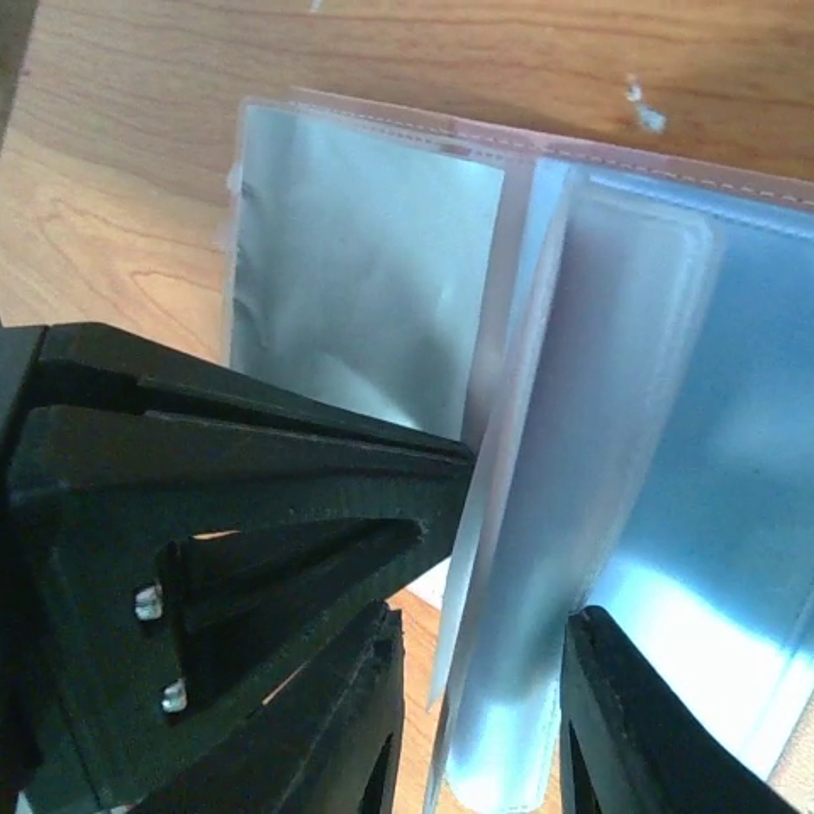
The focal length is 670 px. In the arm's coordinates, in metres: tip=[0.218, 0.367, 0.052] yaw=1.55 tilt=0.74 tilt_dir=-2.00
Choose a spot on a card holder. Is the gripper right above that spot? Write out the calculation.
Card holder: pixel (730, 385)
Spot straight below the gripper: (521, 609)
Offset right in the image ≈ 0.019 m
Offset up in the image ≈ 0.032 m
Image right, in the arm's axes = (cos(yaw), sin(yaw)) = (cos(1.55), sin(1.55)) = (0.021, 1.000)
Image up, in the arm's axes = (-sin(yaw), cos(yaw)) = (-1.000, 0.021)
Move = offset right · image right + offset up · image up = 0.019 · (0.021, 1.000) + 0.032 · (-1.000, 0.021) = (-0.032, 0.020) m
Goal = tip + move = (0.218, 0.367) + (-0.032, 0.020) = (0.186, 0.387) m
Length of the move = √((-0.032)² + 0.020²) = 0.038 m
Lined up (within 0.02 m)? 0.038 ≥ 0.02, so no
